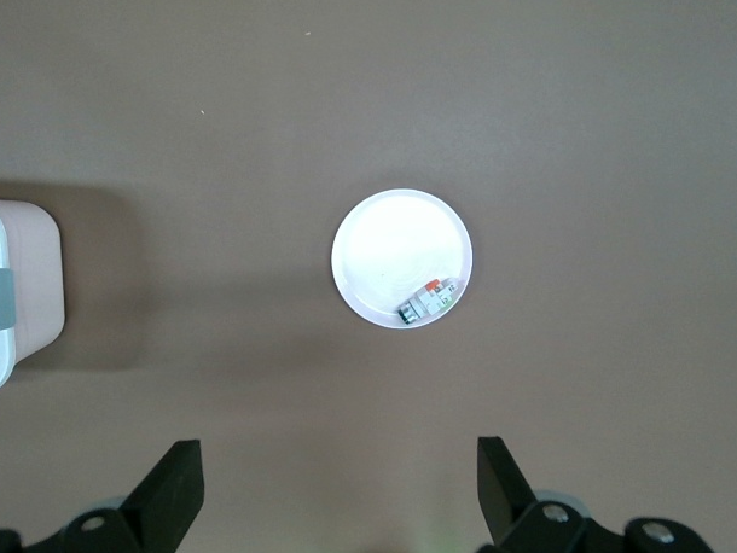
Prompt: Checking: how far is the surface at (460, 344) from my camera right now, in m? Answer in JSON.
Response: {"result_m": 0.648}

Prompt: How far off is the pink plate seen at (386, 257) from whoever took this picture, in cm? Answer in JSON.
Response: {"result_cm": 62.8}

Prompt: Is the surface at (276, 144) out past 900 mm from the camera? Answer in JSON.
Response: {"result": false}

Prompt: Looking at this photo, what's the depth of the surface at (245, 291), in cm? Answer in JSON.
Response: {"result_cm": 64.0}

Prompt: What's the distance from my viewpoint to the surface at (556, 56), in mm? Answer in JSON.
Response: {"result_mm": 589}

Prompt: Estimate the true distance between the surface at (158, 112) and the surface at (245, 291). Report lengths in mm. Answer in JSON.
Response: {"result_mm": 259}

